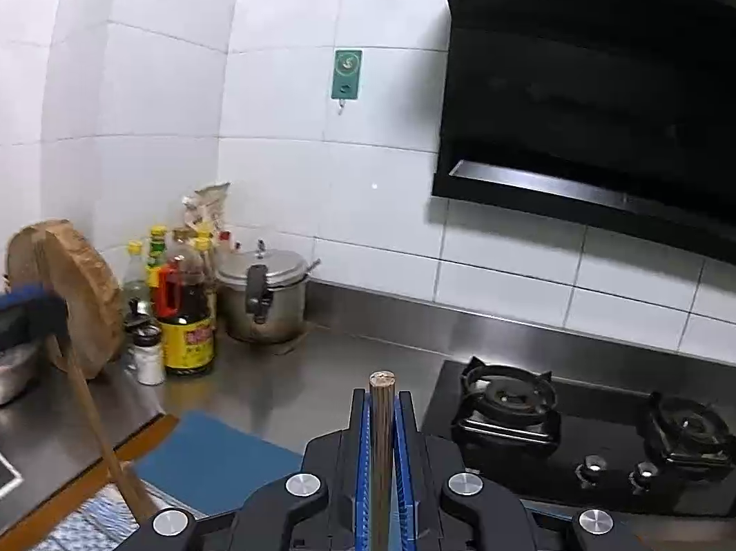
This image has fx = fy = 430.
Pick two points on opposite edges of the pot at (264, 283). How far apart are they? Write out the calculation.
Actual span ≈ 22.8 cm
Edge pixels: (248, 341), (270, 249)
Span in the image = √((270 − 248)² + (341 − 249)²) = 95 px
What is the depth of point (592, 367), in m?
0.931
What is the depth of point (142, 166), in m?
0.837
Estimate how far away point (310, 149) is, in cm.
101.8
